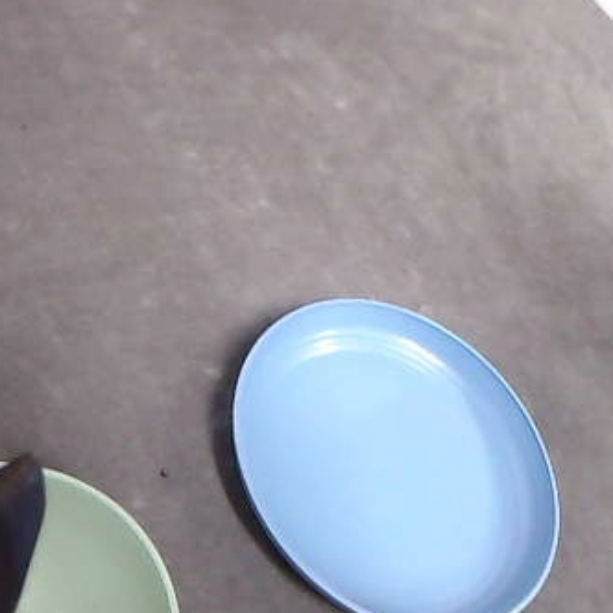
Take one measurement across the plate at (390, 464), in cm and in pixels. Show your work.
True size ≈ 20.0 cm
Edge pixels: (260, 334), (529, 603)
Size in pixels = √((529 − 260)² + (603 − 334)²) = 380 px
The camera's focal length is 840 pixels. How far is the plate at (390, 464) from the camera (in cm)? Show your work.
Distance from the camera = focal length × true size / size in pixels = 840 × 20.0 / 380 = 44.2 cm
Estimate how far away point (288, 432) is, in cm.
45.7
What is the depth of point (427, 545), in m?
0.453
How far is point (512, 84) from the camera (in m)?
0.859
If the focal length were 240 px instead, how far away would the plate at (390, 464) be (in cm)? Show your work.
Distance from the camera = focal length × true size / size in pixels = 240 × 20.0 / 380 = 12.6 cm
